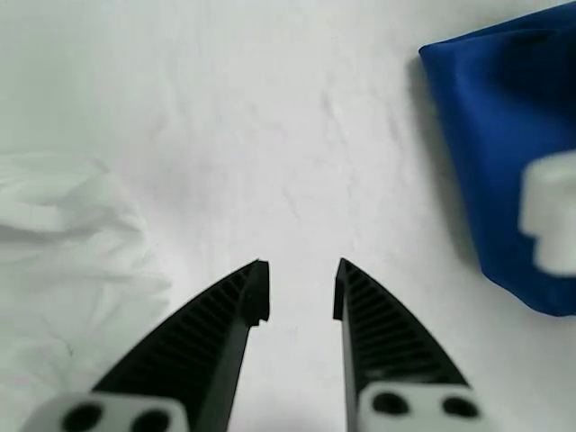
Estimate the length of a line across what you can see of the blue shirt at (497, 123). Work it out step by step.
Actual size ≈ 13.2 cm
Edge pixels: (497, 26), (497, 283)
Apparent size = 283 - 26 = 257 px
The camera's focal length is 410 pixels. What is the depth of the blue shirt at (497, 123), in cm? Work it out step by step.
Distance from the camera = focal length * actual size / apparent size = 410 * 13.2 / 257 = 21.1 cm
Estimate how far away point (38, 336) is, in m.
0.254
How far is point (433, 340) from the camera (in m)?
0.093
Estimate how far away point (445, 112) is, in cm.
20.6
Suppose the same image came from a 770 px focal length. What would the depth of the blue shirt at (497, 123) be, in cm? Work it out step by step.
Distance from the camera = focal length * actual size / apparent size = 770 * 13.2 / 257 = 39.5 cm
